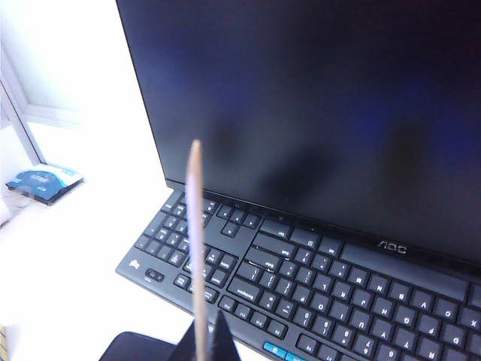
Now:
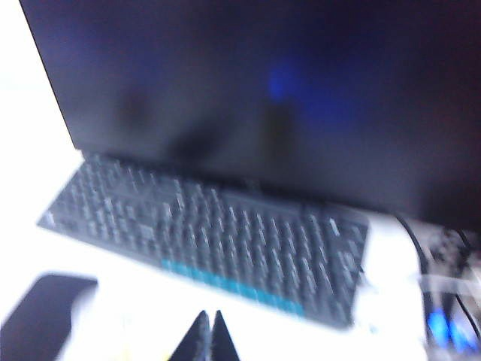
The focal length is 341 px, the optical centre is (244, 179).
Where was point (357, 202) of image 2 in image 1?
out of view
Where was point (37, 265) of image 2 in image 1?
[115, 328]
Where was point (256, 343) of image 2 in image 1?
out of view
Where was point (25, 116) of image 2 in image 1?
[117, 147]
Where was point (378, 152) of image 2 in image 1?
out of view
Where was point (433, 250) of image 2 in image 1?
out of view
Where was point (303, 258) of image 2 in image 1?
out of view
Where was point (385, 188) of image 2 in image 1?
out of view
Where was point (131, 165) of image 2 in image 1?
[227, 208]
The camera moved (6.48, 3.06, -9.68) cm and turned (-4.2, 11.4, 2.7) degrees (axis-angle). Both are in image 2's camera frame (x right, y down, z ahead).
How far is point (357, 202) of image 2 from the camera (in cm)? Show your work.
Same point in image 1: out of view, so can't triangulate
Depth ≈ 39.6 cm
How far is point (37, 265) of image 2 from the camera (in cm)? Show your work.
Same point in image 1: (115, 328)
Lens distortion: small
Corrected for the turn = (115, 328) rotated by (4.2, -11.4, -2.7) degrees = (43, 320)
Shift in y = 320 - 265 = 55 px
Pixels from centre = 320 - 179 = 141 px
Depth = (focal length × move down - pixels from centre × move ahead) / shift = (341 × 3.06 - 141 × (-9.68)) / 55 = (1043.46 - (-1364.88)) / 55 = 2408.34 / 55 = 43.8 cm
